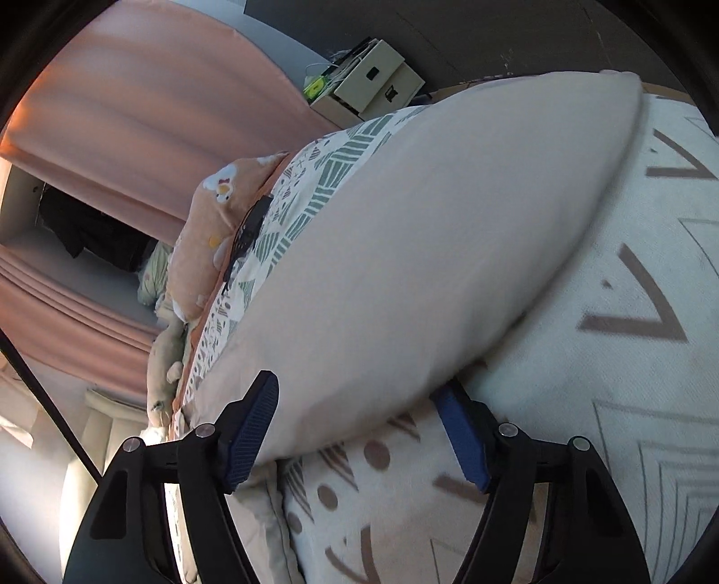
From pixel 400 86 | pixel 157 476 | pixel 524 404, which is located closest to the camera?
pixel 157 476

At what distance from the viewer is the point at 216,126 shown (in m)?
1.060

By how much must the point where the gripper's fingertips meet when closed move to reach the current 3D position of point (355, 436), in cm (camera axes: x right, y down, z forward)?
(-0.2, 2.7, 0.1)

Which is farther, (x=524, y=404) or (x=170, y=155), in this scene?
(x=170, y=155)

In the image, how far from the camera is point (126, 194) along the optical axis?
102.8cm

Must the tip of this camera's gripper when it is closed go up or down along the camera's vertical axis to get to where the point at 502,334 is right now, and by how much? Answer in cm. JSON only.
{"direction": "up", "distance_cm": 2.6}

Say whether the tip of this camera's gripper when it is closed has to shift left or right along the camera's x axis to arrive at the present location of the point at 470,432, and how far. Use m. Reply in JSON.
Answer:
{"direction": "right", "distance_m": 0.032}

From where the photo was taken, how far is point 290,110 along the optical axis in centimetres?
110.3

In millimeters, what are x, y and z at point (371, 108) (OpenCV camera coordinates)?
(59, -810, 953)

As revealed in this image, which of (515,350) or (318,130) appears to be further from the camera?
(318,130)

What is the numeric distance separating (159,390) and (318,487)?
1372mm

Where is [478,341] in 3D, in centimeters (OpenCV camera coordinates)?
(4.7, 1.3, 10.2)

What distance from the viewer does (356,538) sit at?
0.101 m

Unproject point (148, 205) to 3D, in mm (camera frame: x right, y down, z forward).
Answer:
(-1098, -538, 1134)

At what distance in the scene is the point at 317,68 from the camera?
3.337 feet

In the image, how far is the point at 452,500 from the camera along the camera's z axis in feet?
0.266

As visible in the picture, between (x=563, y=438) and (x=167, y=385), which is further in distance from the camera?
(x=167, y=385)

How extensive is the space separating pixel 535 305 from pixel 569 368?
2.8cm

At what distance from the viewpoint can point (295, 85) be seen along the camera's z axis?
1.020 m

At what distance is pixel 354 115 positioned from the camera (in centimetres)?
98.1

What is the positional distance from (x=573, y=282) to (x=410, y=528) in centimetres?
11.1

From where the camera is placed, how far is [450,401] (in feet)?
0.298

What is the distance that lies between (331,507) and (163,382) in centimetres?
139.6

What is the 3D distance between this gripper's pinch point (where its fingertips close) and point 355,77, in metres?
1.214

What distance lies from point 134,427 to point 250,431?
1.960m

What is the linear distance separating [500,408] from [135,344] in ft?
5.967

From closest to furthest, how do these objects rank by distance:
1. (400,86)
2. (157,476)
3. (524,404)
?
1. (157,476)
2. (524,404)
3. (400,86)
